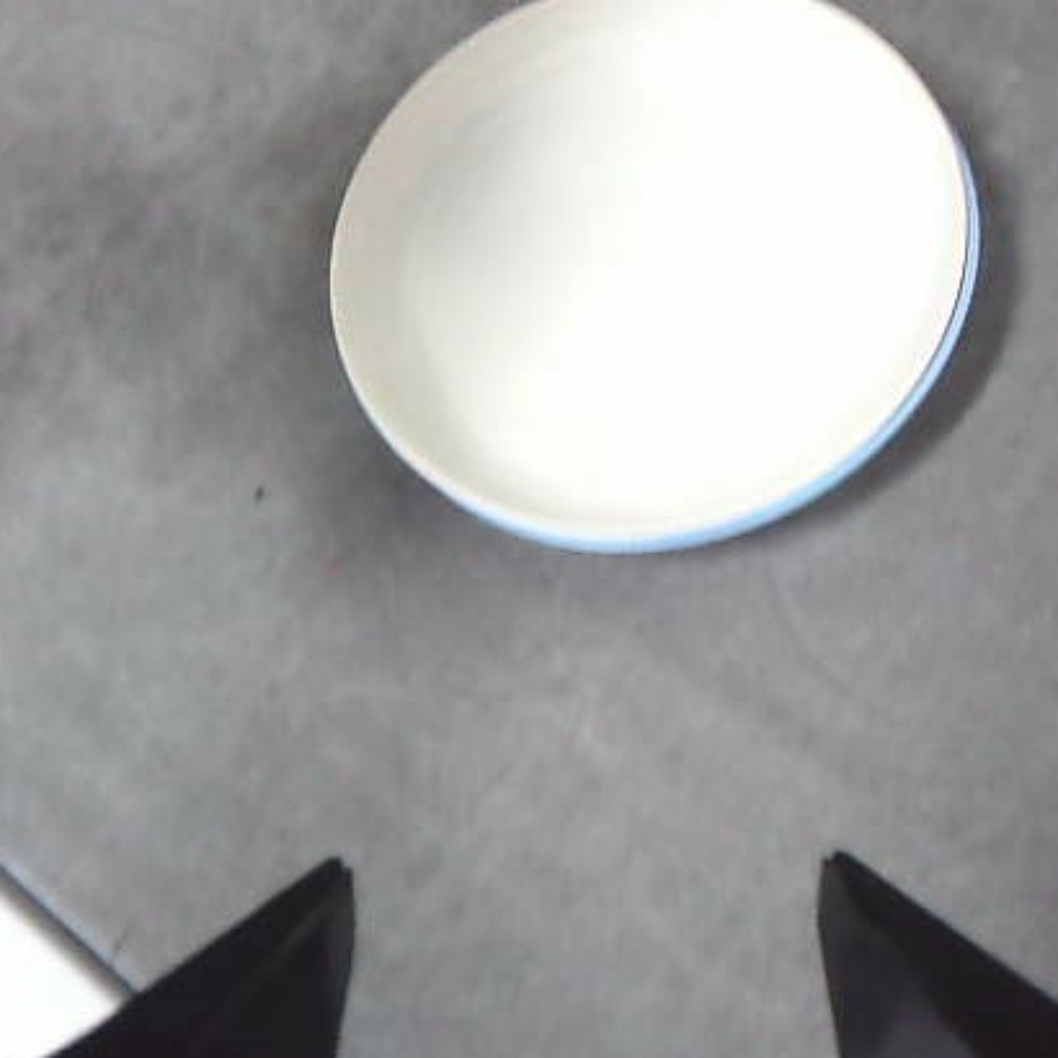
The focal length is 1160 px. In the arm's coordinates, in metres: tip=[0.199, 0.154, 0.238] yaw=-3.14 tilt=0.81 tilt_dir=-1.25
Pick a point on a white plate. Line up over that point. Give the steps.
White plate: at (651, 259)
Going straight down, the gripper lands at: (823, 1022)
Gap right in the picture ≈ -0.040 m
Gap up in the picture ≈ 0.246 m
Picture right, in the arm's axes = (cos(yaw), sin(yaw)) = (cos(-3.14), sin(-3.14)) = (-1.000, -0.002)
Picture up, in the arm's axes = (-sin(yaw), cos(yaw)) = (0.002, -1.000)
Move = gap right × picture right + gap up × picture up = -0.040 × (-1.000, -0.002) + 0.246 × (0.002, -1.000) = (0.040, -0.246) m
Goal = tip + move = (0.199, 0.154) + (0.040, -0.246) = (0.239, -0.092) m
Distance to move = √(0.040² + (-0.246)²) = 0.249 m
Lined up already (within 0.02 m)? 0.249 ≥ 0.02, so no
